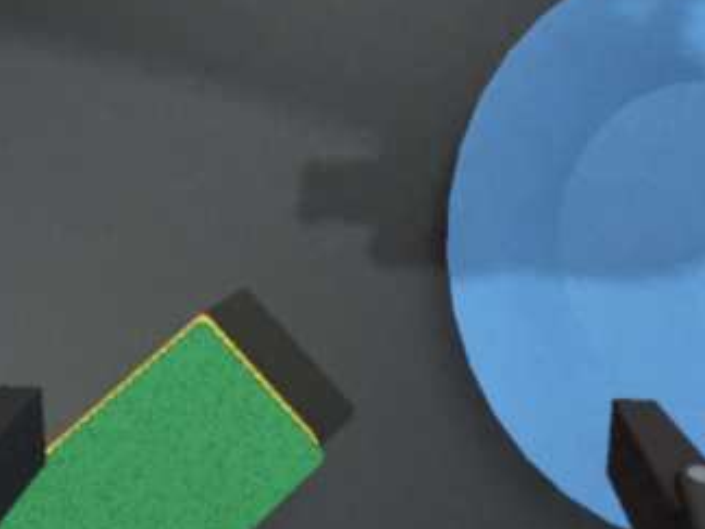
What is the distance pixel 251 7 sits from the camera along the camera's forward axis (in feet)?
1.120

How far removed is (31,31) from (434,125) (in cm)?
16.3

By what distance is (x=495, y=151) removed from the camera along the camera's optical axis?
0.342m

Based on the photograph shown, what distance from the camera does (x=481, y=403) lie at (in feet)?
1.179

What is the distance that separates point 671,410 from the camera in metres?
0.368

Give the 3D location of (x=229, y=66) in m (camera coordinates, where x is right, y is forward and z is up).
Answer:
(-0.050, 0.341, 0.080)

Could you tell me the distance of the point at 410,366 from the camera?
35.4cm

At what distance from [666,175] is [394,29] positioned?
0.136 m

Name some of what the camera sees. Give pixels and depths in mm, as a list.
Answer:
- sponge (164, 464): 303 mm

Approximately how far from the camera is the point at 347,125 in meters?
0.349

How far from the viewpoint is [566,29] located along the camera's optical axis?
1.133 feet

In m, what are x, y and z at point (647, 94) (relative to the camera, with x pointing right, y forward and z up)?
(0.131, 0.365, 0.075)

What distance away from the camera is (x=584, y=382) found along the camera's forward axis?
0.358 metres
